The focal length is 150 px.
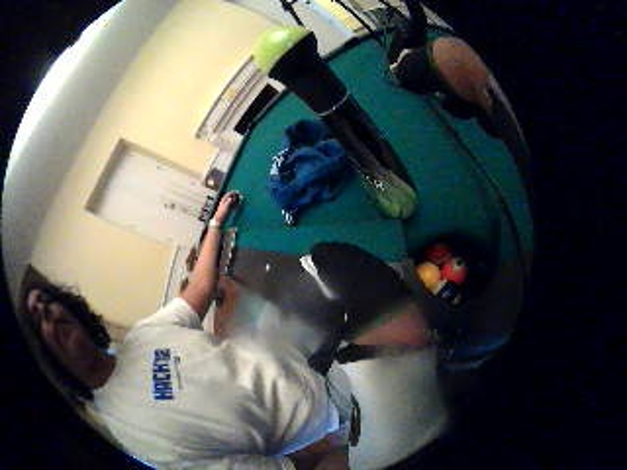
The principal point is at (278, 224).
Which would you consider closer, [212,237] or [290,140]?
[290,140]

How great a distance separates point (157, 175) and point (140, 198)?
670 millimetres

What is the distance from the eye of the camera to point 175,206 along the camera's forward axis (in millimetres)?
2810

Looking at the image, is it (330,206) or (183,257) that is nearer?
(330,206)

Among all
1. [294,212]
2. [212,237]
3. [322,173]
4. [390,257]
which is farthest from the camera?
[212,237]

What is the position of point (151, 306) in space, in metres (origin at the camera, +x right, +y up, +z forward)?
(-2.040, -1.328, 1.785)

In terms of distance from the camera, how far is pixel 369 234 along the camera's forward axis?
0.599ft

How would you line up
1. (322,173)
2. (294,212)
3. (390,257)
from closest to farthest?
1. (390,257)
2. (322,173)
3. (294,212)

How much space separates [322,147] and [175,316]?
62.8cm

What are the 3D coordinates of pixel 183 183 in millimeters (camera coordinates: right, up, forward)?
(-2156, 953, 3035)

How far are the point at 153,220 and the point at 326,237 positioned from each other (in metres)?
3.344

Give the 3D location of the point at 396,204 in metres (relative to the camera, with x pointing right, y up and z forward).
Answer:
(0.136, 0.023, 0.145)

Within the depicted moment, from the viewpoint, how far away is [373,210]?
23.8cm

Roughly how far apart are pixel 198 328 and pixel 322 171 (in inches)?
22.90

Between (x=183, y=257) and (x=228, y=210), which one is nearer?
(x=228, y=210)

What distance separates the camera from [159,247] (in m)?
2.357

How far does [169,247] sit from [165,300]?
992mm

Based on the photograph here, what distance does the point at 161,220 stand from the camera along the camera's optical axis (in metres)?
2.554

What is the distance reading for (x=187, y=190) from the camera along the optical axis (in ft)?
10.027

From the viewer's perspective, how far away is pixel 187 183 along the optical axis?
3.095 m

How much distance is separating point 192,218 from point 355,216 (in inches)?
132.99

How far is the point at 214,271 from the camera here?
0.533 m

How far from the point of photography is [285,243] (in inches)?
12.46
